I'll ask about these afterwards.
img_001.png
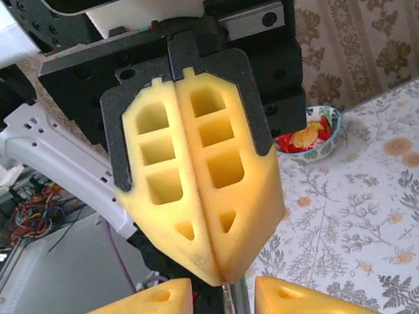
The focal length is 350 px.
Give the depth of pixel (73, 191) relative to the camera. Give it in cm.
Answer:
About 41.8 centimeters
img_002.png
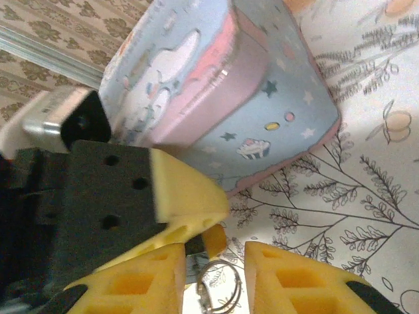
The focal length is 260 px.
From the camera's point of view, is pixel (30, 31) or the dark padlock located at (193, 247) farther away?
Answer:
Pixel (30, 31)
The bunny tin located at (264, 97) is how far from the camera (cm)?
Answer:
About 10.0 centimeters
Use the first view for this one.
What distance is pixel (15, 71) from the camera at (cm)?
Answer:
About 40.9 centimeters
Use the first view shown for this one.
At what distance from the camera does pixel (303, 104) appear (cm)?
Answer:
About 15.9 centimeters
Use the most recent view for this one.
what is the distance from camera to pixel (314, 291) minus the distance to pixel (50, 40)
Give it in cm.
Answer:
About -61.8 centimeters
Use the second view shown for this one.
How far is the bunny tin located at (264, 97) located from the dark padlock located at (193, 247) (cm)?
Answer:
About 6.5 centimeters
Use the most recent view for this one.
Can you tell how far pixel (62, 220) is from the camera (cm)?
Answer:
About 8.3 centimeters
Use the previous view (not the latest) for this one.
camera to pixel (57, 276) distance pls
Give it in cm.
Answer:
About 70.9 centimeters
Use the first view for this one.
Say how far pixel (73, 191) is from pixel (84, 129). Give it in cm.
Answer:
About 29.1 centimeters
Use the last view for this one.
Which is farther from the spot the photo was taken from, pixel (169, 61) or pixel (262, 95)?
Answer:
Pixel (169, 61)
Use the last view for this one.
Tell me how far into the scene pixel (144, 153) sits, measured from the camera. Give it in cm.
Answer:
About 10.5 centimeters
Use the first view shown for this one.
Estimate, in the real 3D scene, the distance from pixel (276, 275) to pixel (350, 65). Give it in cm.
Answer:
About 45.0 centimeters
